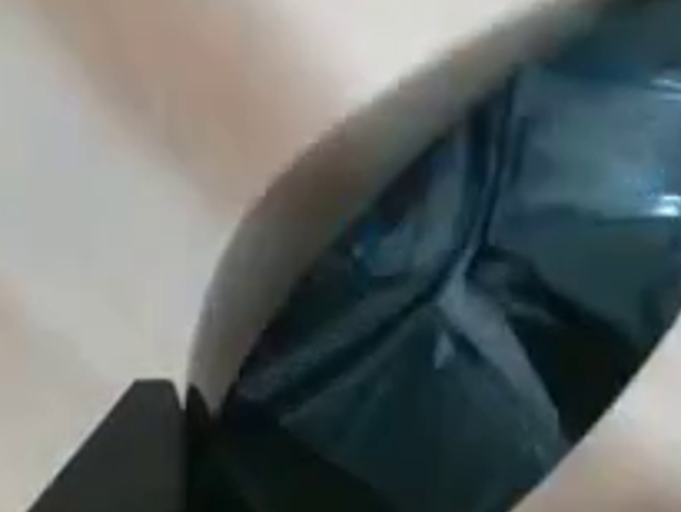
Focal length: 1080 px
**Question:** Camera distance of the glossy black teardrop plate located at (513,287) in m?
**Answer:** 0.120 meters

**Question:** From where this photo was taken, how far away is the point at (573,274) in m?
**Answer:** 0.123 meters

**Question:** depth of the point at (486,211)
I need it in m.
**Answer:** 0.114 meters

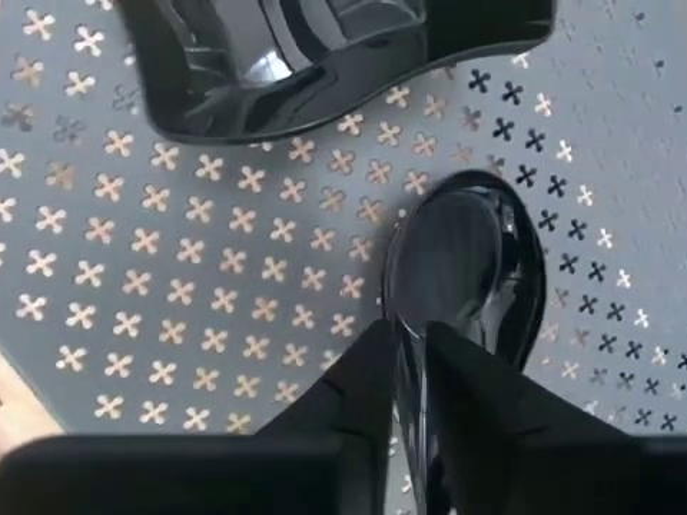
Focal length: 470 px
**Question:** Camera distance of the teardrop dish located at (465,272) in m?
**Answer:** 0.132 meters

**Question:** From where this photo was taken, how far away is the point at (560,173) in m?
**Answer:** 0.144 meters

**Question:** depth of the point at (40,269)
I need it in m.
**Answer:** 0.122 meters

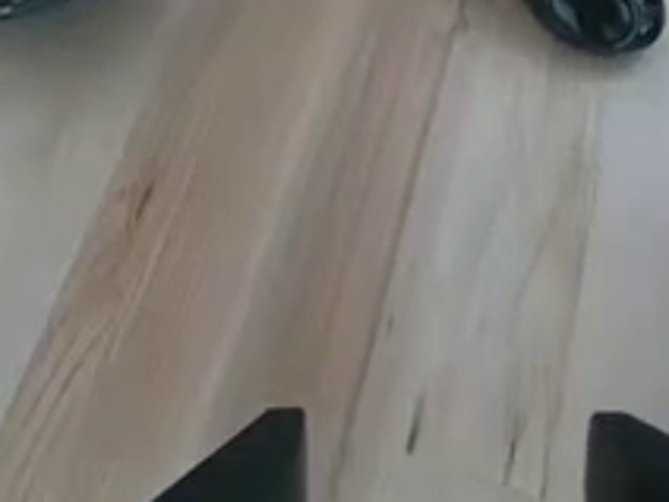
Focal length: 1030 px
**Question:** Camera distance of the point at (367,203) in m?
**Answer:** 0.283 meters

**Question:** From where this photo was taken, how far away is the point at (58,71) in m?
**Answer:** 0.275 meters

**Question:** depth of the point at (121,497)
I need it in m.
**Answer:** 0.231 meters

